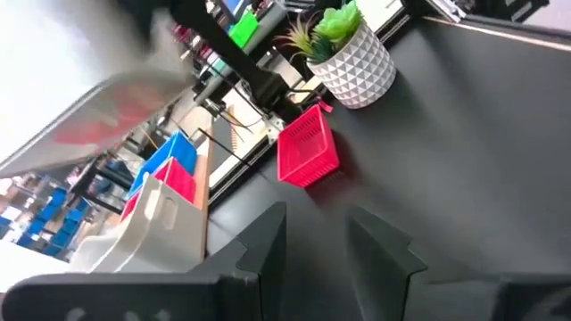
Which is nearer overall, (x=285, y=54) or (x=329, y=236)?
(x=329, y=236)

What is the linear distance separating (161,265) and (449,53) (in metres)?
0.548

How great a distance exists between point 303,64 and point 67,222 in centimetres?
432.6

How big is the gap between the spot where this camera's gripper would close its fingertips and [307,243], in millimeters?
382

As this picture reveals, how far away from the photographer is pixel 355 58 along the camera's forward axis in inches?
19.81

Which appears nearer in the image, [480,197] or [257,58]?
[480,197]

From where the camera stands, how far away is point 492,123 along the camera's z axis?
366 millimetres

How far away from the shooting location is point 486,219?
0.308 m

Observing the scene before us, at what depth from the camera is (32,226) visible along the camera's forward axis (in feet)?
12.079

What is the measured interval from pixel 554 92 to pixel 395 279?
411 mm

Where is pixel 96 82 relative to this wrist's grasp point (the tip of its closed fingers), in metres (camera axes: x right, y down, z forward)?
(-0.143, -0.075, 0.089)

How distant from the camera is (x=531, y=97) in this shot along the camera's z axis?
0.350 metres

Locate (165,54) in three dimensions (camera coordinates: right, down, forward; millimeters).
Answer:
(-101, -89, 237)

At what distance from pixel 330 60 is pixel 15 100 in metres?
0.427

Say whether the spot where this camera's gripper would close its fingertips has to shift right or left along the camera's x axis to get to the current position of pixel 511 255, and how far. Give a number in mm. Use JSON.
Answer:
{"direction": "right", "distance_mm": 205}

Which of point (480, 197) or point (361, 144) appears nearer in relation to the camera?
point (480, 197)

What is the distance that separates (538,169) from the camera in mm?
300

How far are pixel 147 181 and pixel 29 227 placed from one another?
459.7 cm

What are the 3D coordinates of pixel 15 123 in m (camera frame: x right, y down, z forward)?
(-0.193, -0.028, 0.202)

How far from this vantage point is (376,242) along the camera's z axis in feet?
0.236

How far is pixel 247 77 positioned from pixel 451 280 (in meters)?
0.595

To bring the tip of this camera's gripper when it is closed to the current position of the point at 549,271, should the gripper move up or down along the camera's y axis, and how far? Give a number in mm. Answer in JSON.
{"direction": "down", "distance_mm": 76}

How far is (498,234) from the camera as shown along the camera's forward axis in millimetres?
293

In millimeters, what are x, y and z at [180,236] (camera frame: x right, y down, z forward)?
(-138, 95, 371)

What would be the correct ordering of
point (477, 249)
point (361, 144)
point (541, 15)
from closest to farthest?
point (477, 249)
point (361, 144)
point (541, 15)

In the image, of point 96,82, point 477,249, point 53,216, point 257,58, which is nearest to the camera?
point 96,82

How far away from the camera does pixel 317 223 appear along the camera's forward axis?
1.585 ft
